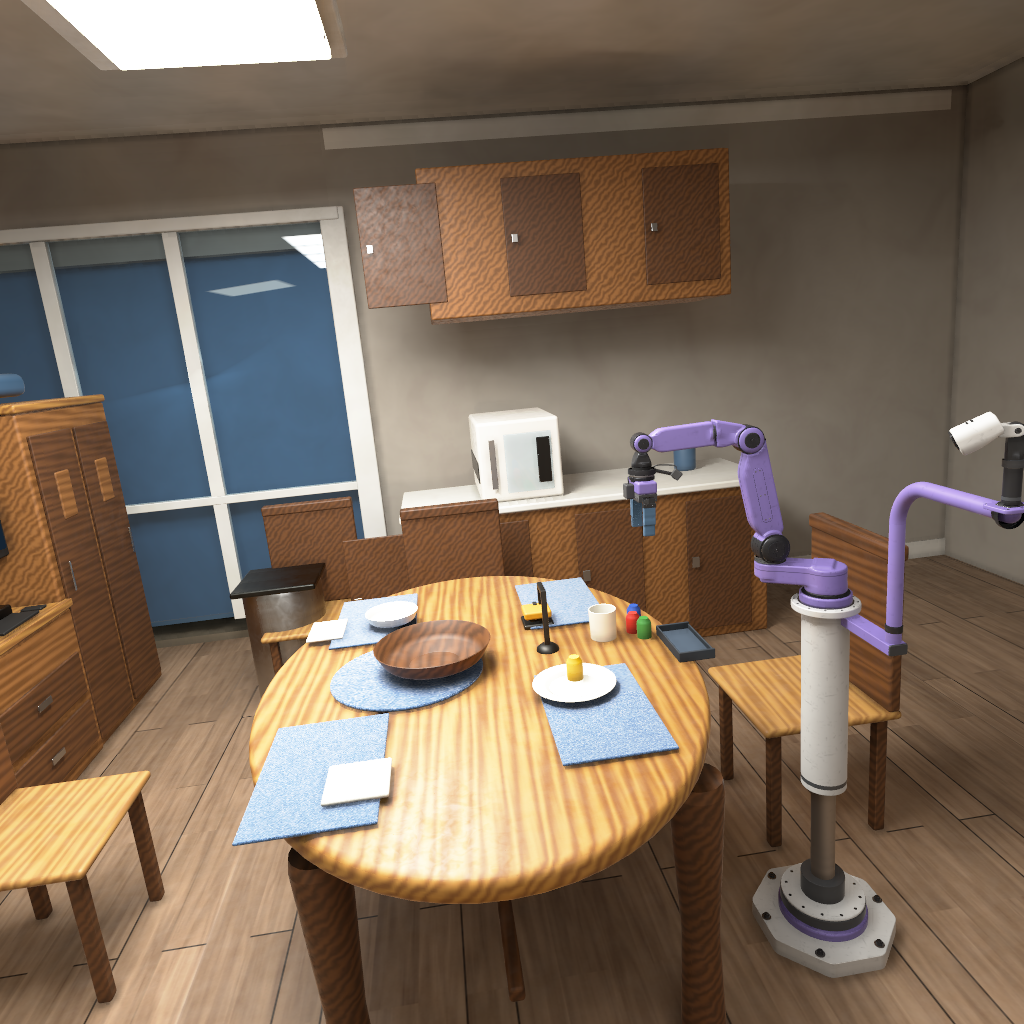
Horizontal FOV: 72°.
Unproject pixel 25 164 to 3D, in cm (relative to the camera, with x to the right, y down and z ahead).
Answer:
(-263.3, -188.1, 382.6)

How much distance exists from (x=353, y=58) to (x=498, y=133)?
113.5 cm

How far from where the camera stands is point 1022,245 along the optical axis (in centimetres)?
404.6

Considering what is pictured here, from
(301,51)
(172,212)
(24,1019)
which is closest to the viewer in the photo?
(24,1019)

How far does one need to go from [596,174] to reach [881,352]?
2391 millimetres

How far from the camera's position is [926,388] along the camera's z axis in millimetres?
4701

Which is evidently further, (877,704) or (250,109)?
(250,109)

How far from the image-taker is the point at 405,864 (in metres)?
1.283

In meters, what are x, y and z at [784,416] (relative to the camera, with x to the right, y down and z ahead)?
(1.785, -0.625, 4.629)

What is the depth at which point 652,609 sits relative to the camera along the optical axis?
391.1 centimetres

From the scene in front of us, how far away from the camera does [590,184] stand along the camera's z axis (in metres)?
3.453

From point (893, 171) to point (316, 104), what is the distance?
3444mm

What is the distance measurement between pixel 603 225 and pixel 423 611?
216.0cm

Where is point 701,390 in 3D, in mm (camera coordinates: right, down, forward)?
(1214, -778, 4527)

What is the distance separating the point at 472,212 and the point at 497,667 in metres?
2.348

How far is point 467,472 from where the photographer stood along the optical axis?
4466 mm

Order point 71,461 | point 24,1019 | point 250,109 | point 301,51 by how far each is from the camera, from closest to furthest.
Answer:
point 24,1019
point 301,51
point 71,461
point 250,109

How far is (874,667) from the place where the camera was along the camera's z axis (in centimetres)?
229.2

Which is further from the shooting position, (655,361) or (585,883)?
(655,361)

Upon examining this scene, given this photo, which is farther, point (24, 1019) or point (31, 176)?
point (31, 176)

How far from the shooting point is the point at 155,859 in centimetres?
234.2

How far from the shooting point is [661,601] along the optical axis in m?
3.907

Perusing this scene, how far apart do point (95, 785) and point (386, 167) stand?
340.7 cm
